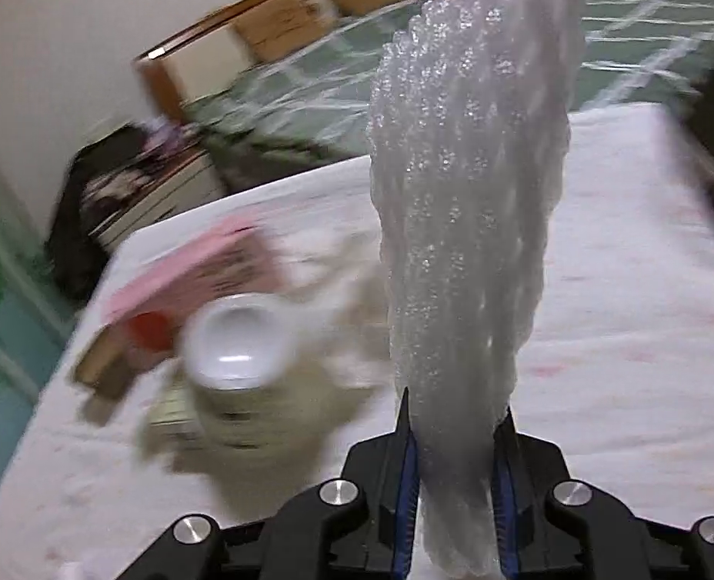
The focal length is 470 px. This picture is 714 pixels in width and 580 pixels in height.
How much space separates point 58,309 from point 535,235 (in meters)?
2.12

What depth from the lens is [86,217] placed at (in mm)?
1849

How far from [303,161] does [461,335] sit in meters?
1.32

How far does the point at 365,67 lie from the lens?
1711mm

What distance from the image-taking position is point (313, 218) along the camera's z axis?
1.433ft

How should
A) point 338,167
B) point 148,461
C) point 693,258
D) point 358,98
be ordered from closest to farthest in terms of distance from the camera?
point 693,258
point 148,461
point 338,167
point 358,98

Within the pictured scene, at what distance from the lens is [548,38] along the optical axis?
76mm

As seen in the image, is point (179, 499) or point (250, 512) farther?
point (179, 499)

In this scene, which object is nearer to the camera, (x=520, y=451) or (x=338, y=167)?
(x=520, y=451)

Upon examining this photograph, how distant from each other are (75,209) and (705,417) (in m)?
2.26

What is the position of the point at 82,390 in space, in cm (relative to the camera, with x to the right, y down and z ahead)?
(-27.9, 9.7, 40.9)

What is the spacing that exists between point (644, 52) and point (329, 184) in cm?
93.9

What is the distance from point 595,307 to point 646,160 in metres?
0.14

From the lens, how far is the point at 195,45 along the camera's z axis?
2.11 metres

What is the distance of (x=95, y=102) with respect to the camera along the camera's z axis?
2.00 metres

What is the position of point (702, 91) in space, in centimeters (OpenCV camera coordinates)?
(72.7, -44.4, 75.6)

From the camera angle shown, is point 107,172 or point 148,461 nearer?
point 148,461

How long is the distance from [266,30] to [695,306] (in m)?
2.48

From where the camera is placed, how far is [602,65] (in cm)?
89.5

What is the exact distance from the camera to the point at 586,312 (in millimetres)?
238

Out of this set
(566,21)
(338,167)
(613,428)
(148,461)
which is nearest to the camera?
(566,21)

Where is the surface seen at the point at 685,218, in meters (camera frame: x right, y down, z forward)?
(0.206, -0.046, 0.246)

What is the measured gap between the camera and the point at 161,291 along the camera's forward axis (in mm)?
287
